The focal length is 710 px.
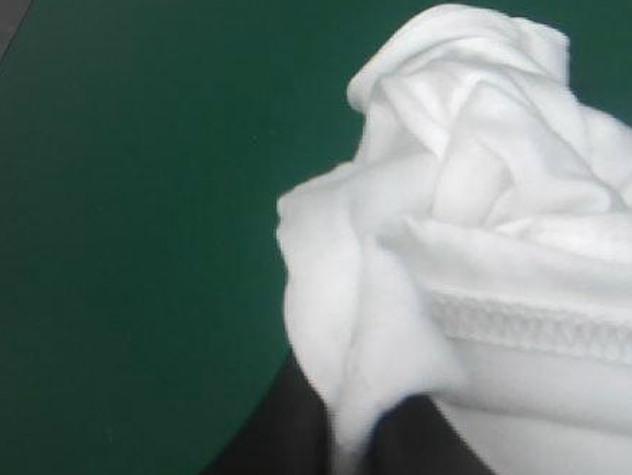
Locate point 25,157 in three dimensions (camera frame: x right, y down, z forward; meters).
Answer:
(-0.215, -0.060, 0.535)

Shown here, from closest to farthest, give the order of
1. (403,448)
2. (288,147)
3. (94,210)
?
(403,448), (288,147), (94,210)

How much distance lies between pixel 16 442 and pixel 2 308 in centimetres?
9.9

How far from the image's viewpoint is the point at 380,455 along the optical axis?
0.284 ft

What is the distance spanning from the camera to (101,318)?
0.42 metres

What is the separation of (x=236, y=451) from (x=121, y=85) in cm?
41.4

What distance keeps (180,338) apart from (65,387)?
0.11m

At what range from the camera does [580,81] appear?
245 mm

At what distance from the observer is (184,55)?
0.42 metres

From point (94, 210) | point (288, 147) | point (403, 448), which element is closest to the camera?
point (403, 448)

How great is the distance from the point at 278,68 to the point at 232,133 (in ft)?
0.14

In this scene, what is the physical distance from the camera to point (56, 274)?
1.530 feet

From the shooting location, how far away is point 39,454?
0.43 m

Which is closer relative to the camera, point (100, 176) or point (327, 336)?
point (327, 336)

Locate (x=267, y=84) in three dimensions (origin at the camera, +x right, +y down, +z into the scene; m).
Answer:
(-0.025, -0.079, 0.362)

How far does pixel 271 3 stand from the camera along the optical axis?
373 mm

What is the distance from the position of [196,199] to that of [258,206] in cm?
5.0

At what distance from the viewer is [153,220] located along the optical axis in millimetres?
406

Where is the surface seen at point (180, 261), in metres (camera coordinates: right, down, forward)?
(-0.072, 0.012, 0.381)

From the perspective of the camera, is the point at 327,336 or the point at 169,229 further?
the point at 169,229

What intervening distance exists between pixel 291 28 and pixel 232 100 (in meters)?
0.05

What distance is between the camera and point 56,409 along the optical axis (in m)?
0.43

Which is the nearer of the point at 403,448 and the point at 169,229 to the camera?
the point at 403,448
